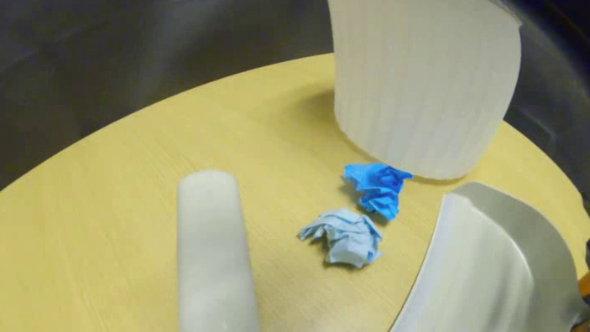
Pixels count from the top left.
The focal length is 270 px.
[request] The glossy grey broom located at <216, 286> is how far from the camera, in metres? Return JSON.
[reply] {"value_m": 0.100}
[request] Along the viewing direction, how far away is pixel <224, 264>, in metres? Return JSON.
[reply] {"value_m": 0.109}
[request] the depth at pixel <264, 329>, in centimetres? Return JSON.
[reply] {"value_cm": 13.0}
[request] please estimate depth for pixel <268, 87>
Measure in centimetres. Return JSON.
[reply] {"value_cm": 39.0}
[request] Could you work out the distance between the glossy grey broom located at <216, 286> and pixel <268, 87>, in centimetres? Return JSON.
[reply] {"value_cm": 34.8}
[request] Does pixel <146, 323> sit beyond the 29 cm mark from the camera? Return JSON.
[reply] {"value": false}
